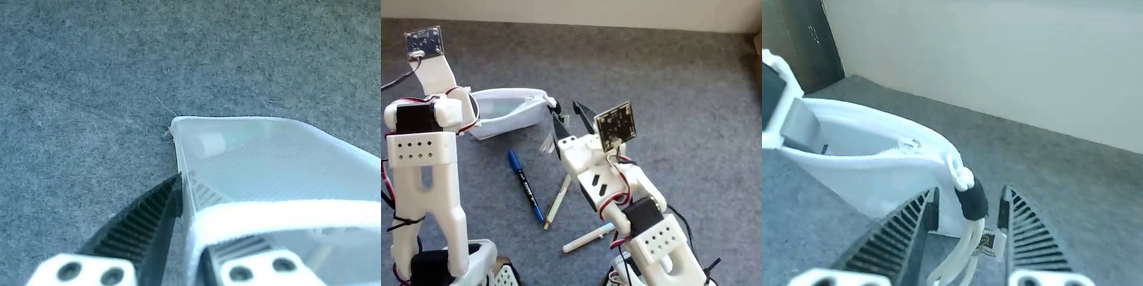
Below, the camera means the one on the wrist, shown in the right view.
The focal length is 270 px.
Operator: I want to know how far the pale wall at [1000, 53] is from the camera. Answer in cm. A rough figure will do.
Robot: 46 cm
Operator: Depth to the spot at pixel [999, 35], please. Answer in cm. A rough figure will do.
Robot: 44 cm
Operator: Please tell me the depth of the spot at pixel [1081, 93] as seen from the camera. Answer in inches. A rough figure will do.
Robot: 17 in
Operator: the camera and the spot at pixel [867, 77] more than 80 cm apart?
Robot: Nope
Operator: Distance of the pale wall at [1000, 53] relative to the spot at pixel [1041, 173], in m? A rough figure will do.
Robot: 0.21 m
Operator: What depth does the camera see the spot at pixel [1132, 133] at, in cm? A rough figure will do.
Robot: 41 cm
